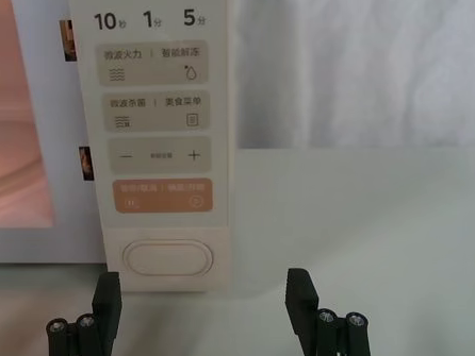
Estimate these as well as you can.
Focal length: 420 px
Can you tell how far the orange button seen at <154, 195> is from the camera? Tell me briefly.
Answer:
Estimated at 9.9 inches.
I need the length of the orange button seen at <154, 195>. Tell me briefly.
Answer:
Somewhere around 2.3 inches.
